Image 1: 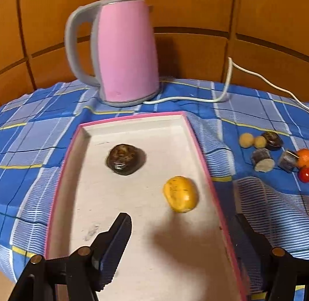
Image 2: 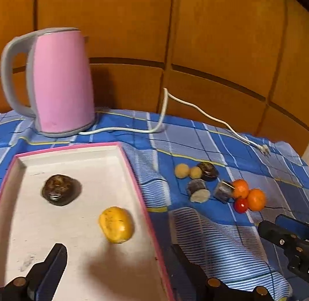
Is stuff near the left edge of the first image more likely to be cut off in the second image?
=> yes
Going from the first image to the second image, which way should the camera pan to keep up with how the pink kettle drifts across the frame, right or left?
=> left
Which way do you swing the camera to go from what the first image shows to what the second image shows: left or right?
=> right
